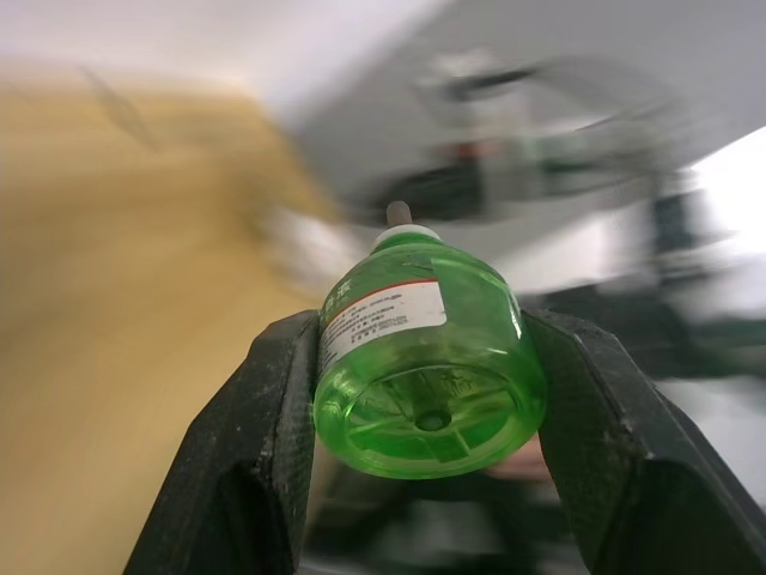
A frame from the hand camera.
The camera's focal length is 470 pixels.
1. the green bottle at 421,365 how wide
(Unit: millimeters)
About 38 millimeters.
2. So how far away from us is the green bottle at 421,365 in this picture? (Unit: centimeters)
About 7.5 centimeters.
